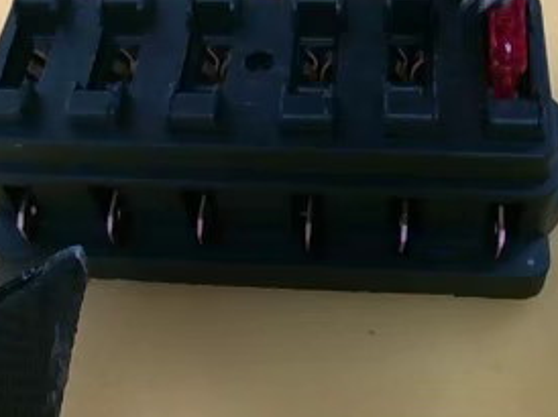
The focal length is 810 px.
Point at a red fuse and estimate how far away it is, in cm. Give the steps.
Location: (506, 47)
Opposite edges: (506, 5), (510, 97)
Span in pixels = √((510 − 506)² + (97 − 5)²) = 92 px
Real span ≈ 1.4 cm
Depth = focal length × real span / span in pixels = 810 × 1.4 / 92 = 12.3 cm
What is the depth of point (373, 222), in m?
0.126
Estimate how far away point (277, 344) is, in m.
0.131
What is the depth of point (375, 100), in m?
0.121
